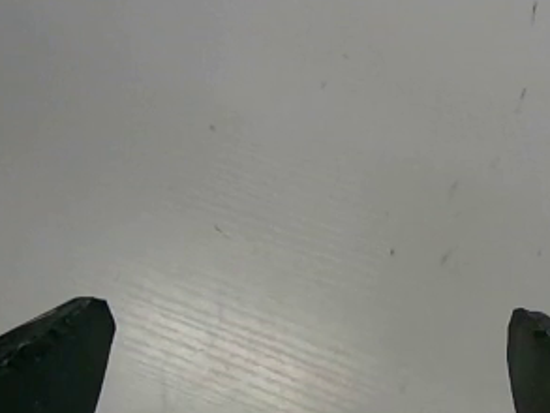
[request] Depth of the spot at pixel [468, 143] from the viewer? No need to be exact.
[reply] 0.39 meters
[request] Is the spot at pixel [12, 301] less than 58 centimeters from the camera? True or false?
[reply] true
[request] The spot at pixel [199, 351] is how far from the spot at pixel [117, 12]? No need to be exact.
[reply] 0.19 meters
